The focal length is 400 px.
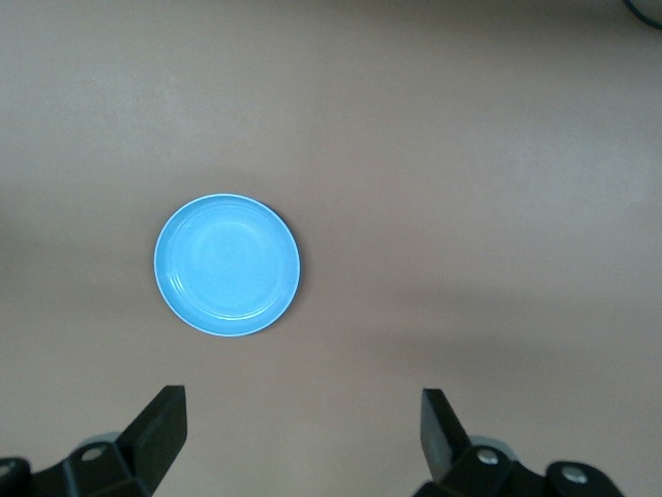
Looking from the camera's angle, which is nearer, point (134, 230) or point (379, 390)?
point (134, 230)

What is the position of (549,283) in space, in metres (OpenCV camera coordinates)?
(0.315, 0.048, 0.580)

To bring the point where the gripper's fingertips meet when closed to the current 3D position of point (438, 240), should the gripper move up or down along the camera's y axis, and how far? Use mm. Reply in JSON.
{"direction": "up", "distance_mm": 73}

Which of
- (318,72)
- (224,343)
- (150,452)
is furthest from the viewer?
(224,343)

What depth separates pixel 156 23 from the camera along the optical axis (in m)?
0.519

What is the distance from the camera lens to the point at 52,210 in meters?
0.552

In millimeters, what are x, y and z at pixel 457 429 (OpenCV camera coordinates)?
(37, 53, 118)

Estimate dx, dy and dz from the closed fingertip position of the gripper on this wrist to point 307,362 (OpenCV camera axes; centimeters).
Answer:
(-2.7, 10.7, 42.7)

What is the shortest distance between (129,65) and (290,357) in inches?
17.99

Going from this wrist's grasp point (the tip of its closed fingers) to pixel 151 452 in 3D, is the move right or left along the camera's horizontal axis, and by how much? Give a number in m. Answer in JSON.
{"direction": "left", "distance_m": 0.045}

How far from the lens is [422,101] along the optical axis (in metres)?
0.540

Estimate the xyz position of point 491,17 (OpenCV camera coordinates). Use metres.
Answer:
(0.210, -0.309, 0.525)

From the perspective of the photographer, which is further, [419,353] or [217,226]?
[419,353]

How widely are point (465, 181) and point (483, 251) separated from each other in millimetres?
102

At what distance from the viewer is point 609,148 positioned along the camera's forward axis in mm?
554

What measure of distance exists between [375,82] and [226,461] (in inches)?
23.58

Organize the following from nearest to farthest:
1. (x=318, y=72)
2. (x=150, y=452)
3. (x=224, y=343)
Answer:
(x=150, y=452), (x=318, y=72), (x=224, y=343)

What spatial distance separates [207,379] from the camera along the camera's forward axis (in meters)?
0.592

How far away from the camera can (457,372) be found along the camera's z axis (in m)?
0.596

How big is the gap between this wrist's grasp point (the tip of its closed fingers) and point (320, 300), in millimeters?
414

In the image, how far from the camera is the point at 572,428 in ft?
2.005

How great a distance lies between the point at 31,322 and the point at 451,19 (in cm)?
72.4

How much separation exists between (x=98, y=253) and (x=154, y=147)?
0.170m

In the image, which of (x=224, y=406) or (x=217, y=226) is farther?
(x=224, y=406)

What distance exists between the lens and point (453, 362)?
59.5 cm

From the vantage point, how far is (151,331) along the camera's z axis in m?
0.580

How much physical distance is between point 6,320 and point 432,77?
69.4 cm
